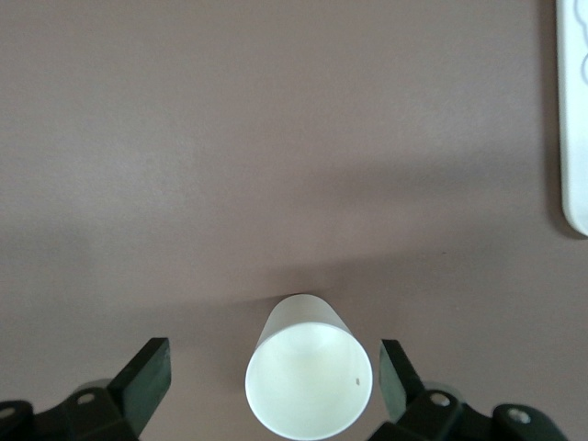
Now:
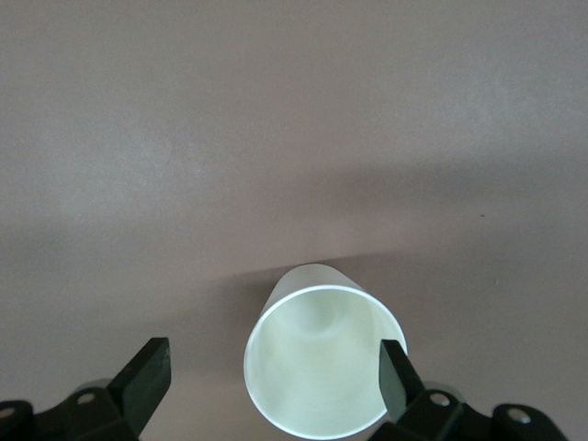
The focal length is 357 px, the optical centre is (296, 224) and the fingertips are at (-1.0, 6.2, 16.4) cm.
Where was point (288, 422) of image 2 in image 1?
[280, 425]
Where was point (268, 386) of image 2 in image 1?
[264, 396]
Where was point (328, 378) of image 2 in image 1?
[313, 391]
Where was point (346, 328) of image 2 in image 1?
[330, 349]
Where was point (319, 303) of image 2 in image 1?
[307, 326]
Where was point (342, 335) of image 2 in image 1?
[326, 355]
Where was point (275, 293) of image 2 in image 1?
[272, 317]
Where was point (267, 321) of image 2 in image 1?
[265, 343]
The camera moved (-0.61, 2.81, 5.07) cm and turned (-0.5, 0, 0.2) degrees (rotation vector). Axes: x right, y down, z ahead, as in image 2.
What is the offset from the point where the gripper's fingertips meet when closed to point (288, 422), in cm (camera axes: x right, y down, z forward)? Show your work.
Same point in image 1: (280, 425)
Lens distortion: small
Corrected for the turn = (280, 425) rotated by (0.5, 0, -0.2) degrees = (281, 421)
Shift in x = 281 − 288 = -7 px, too small to triangulate
Estimated depth ≈ 17.2 cm
Right of the camera = (x − centre x) × depth / focal length = (288 − 296) × 17.2 / 357 = -0.4 cm
Down from the camera = (y − centre y) × depth / focal length = (422 − 224) × 17.2 / 357 = 9.5 cm
Offset = (right, down, depth) − fingertips = (-0.4, 9.5, 17.2) − (-1.0, 6.2, 16.4) = (0.6, 3.3, 0.8) cm
Between the fingers? no
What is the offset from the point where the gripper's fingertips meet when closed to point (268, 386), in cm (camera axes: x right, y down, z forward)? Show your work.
Same point in image 1: (264, 396)
Lens distortion: small
Corrected for the turn = (264, 396) rotated by (0.5, 0, -0.2) degrees = (265, 392)
Shift in y = 392 − 386 = 6 px, too small to triangulate
Estimated depth ≈ 18.1 cm
Right of the camera = (x − centre x) × depth / focal length = (268 − 296) × 18.1 / 357 = -1.4 cm
Down from the camera = (y − centre y) × depth / focal length = (386 − 224) × 18.1 / 357 = 8.2 cm
Offset = (right, down, depth) − fingertips = (-1.4, 8.2, 18.1) − (-1.0, 6.2, 16.4) = (-0.4, 2.0, 1.7) cm
Between the fingers? no
